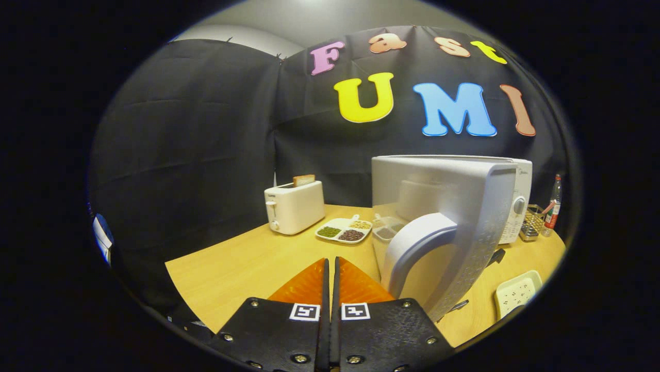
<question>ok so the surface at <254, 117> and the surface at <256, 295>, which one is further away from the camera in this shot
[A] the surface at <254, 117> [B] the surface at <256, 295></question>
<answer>A</answer>
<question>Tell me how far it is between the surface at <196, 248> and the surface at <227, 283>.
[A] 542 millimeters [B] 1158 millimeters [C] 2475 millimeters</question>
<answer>A</answer>
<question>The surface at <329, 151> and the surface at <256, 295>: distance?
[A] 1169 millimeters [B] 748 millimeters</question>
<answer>B</answer>
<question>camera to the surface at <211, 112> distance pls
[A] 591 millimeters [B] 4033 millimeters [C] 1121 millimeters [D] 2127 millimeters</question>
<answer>A</answer>
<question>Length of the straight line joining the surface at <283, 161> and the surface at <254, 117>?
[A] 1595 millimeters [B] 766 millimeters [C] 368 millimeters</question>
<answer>C</answer>
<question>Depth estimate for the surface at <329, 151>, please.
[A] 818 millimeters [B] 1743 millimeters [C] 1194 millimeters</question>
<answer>A</answer>
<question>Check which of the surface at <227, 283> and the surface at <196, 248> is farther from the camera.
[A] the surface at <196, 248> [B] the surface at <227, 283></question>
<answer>A</answer>
